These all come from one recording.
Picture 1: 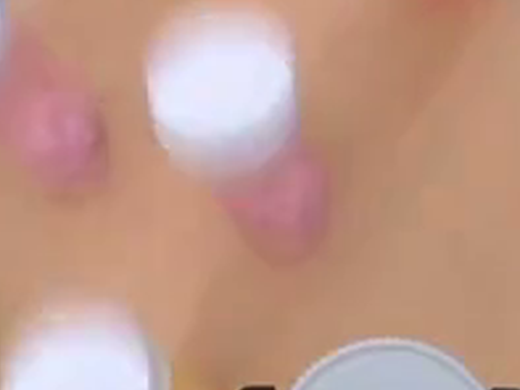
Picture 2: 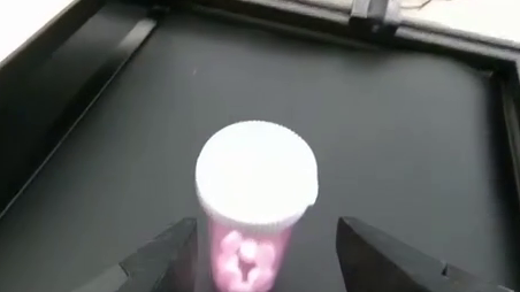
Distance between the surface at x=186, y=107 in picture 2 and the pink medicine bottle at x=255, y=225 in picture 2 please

11.2 centimetres

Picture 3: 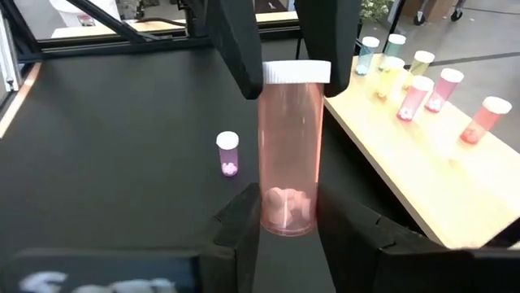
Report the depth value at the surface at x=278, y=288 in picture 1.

19.7 centimetres

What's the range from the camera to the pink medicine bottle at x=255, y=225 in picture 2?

8.0 centimetres

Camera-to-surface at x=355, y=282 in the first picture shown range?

19.4 centimetres

